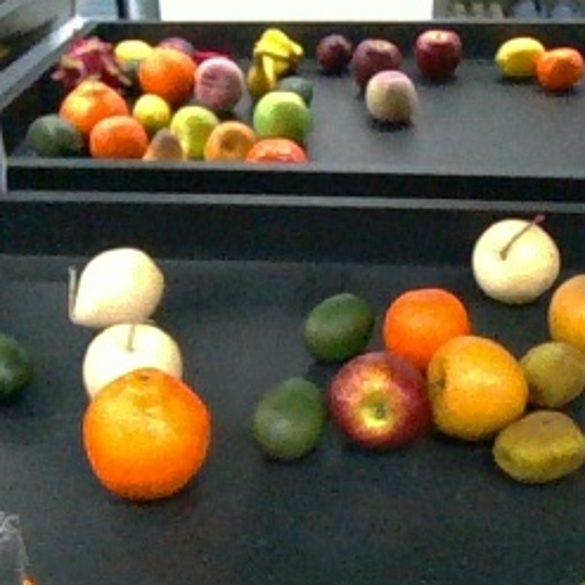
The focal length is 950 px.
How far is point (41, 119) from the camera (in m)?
1.32
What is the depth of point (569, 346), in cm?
84.4
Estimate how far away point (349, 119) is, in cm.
150.5
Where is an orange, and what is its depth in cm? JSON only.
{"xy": [474, 387], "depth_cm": 75.6}
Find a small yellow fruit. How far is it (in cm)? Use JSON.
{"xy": [517, 58], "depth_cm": 166.9}
